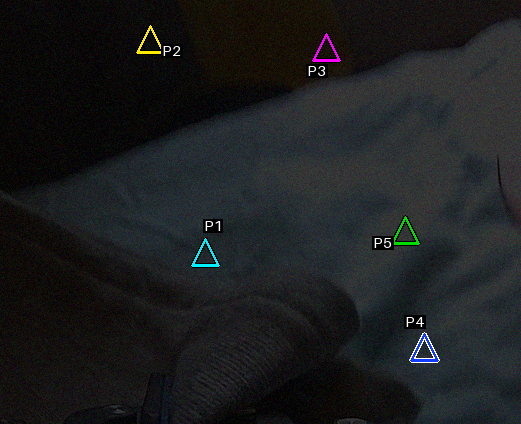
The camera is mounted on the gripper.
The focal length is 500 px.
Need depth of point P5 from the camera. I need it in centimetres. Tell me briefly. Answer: 19.5 centimeters or so.
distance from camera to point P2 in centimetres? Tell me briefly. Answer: It's about 96.0 centimeters away.
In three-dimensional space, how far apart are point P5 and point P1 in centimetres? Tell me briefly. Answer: Just about 9.5 centimeters.
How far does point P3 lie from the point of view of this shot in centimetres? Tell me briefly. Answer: Somewhere near 96.8 centimeters.
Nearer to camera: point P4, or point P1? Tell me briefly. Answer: That would be point P4.
